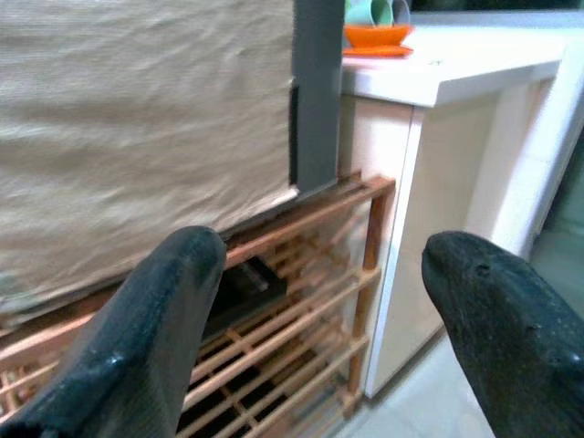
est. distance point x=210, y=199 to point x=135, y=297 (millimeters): 327
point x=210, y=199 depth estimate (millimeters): 385
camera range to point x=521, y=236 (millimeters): 1002
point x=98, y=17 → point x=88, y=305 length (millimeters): 246
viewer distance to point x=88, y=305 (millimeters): 341
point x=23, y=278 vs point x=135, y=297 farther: point x=23, y=278
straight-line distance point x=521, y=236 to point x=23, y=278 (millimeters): 1108
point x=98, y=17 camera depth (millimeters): 263
